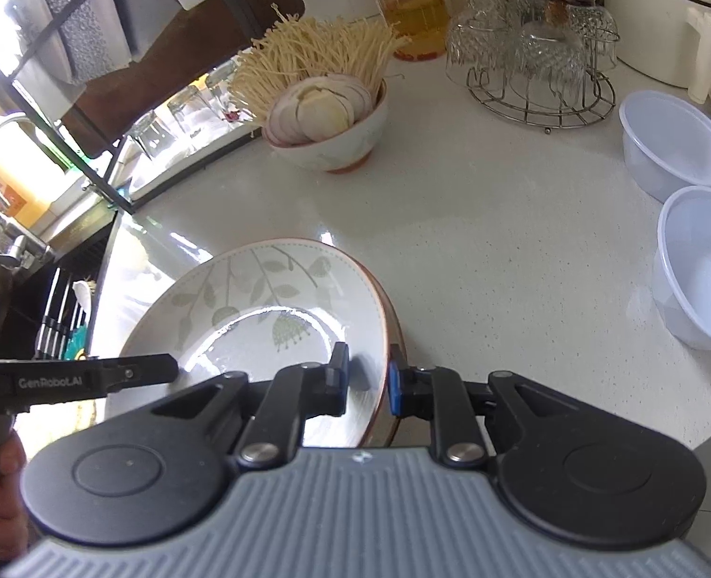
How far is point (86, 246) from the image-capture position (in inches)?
19.27

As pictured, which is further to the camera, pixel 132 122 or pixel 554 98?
pixel 132 122

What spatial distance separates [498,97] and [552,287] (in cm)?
21.0

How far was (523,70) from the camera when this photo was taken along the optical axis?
0.732ft

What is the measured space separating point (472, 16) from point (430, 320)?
26.1cm

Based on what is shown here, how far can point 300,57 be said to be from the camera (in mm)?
253

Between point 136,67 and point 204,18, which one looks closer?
point 204,18

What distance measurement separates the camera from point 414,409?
0.095 meters

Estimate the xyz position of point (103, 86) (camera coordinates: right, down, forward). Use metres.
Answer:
(-0.350, -0.267, 0.322)

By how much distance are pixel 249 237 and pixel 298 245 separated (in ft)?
0.487

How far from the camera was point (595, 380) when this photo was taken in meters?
0.172

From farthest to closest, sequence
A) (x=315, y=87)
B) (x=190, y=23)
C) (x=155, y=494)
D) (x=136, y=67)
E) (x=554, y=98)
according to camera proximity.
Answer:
(x=136, y=67) → (x=190, y=23) → (x=554, y=98) → (x=315, y=87) → (x=155, y=494)

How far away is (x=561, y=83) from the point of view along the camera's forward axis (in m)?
0.214

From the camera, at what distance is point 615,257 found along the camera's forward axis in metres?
0.198

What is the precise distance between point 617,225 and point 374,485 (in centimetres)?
26.2

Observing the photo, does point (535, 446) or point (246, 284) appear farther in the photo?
point (246, 284)

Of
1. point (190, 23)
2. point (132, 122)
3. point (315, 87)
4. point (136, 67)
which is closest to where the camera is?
point (315, 87)

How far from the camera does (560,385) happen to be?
0.590 ft

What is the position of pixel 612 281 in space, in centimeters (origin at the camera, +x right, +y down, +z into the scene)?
(17.6, -0.2, 19.3)

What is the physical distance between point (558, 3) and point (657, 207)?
0.586 ft

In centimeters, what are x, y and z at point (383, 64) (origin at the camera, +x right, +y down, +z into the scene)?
(2.3, -19.4, 25.8)

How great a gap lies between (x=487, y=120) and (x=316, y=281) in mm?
239

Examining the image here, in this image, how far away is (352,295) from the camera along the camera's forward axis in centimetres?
17.1
